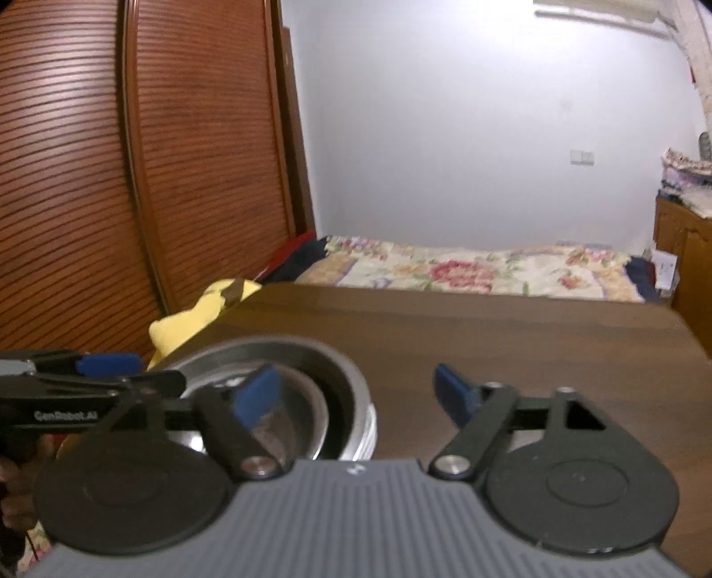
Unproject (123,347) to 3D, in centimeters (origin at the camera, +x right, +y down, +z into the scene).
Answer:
(-65.8, 15.5, 74.1)

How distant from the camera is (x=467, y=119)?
1.785 m

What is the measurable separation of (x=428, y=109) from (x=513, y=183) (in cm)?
72.2

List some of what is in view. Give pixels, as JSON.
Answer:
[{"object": "smaller bowl", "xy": [294, 414]}]

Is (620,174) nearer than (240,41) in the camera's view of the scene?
No

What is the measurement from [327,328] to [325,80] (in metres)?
2.251

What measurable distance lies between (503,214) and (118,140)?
2064 mm

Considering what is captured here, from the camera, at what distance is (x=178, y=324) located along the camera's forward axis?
580 mm

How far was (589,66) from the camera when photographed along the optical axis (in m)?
1.281

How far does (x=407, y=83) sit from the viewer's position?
1.822m

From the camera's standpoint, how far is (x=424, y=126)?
1913 mm

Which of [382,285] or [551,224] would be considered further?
[551,224]

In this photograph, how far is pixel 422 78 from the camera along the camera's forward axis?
1.767 meters

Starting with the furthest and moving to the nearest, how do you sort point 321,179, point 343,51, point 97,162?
point 321,179
point 343,51
point 97,162

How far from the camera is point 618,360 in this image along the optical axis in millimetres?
261

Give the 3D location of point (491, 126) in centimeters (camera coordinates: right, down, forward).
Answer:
(83.1, -103.3, 174.7)

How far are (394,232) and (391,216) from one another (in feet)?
0.387

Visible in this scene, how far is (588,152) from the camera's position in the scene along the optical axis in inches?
60.71
